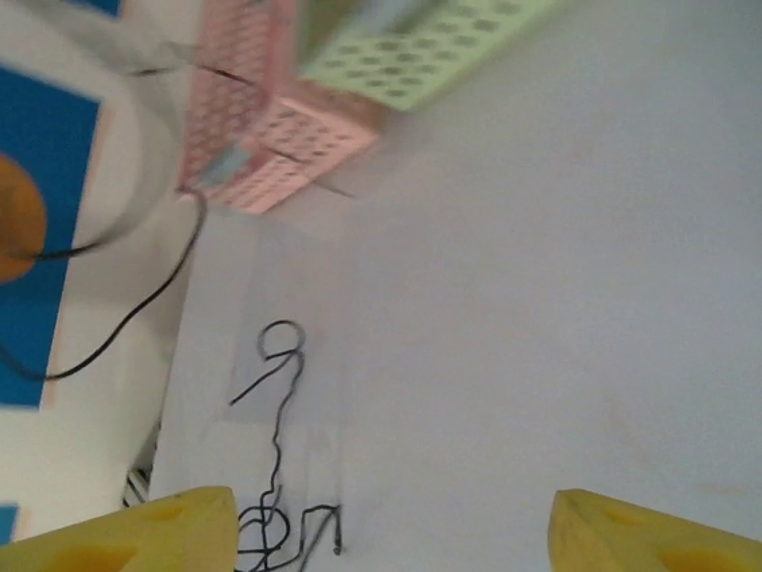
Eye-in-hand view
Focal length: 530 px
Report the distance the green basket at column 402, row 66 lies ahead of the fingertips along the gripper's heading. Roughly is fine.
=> 27 centimetres
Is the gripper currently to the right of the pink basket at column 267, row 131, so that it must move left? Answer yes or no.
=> Yes
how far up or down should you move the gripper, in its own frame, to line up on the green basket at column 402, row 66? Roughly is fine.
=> 7 centimetres up
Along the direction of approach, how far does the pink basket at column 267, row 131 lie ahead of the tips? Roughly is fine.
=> 31 centimetres
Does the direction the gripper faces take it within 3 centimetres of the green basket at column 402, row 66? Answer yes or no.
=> No
